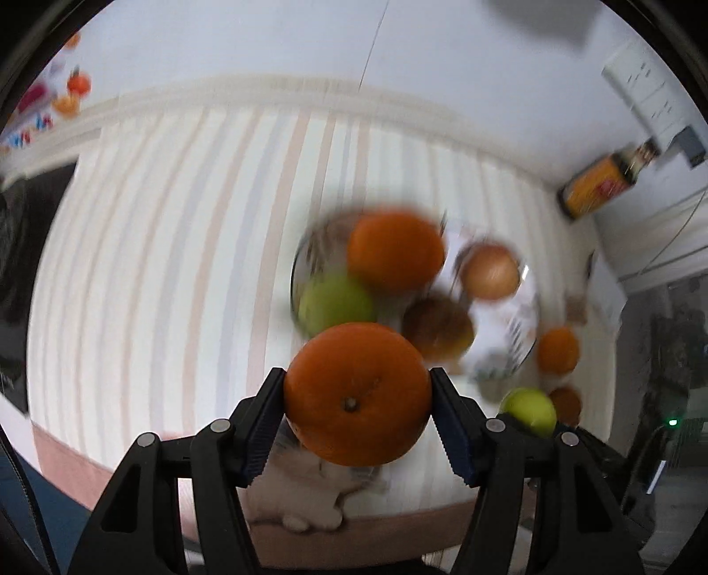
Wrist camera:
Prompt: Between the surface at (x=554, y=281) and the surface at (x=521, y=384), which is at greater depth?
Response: surface at (x=554, y=281)

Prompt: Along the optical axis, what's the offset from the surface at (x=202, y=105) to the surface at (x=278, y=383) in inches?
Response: -6.2

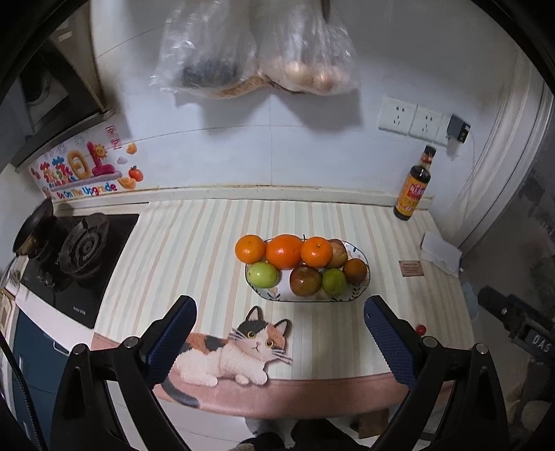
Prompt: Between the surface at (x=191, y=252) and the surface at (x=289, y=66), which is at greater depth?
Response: surface at (x=191, y=252)

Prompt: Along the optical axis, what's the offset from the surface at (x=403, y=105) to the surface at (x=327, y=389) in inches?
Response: -2.1

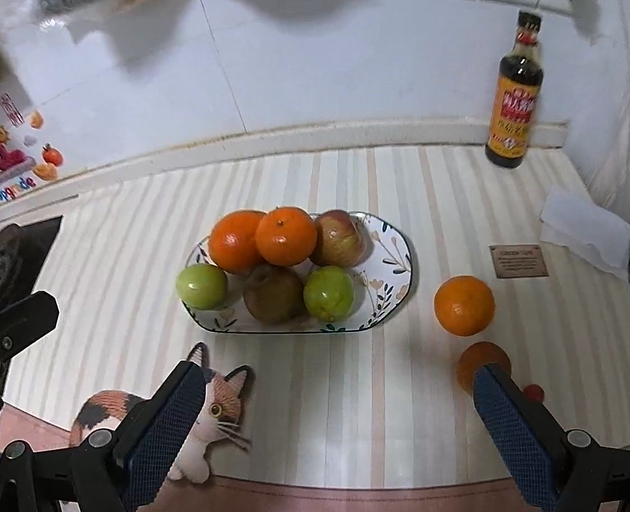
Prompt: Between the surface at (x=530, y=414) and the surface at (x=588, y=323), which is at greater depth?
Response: surface at (x=588, y=323)

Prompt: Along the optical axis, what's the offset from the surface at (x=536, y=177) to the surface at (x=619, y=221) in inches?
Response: -4.1

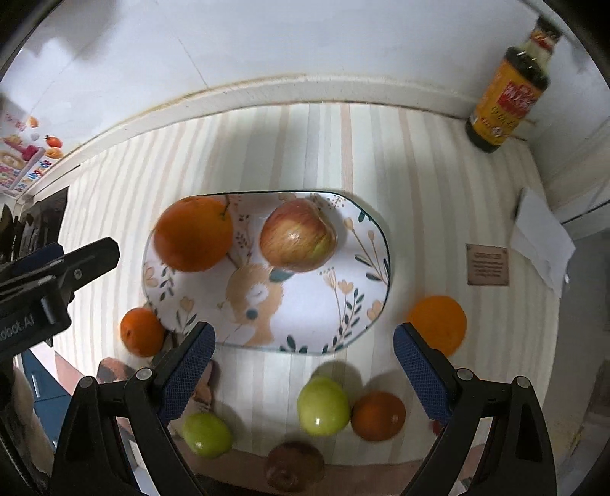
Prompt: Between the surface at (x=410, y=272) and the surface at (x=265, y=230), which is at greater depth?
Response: surface at (x=410, y=272)

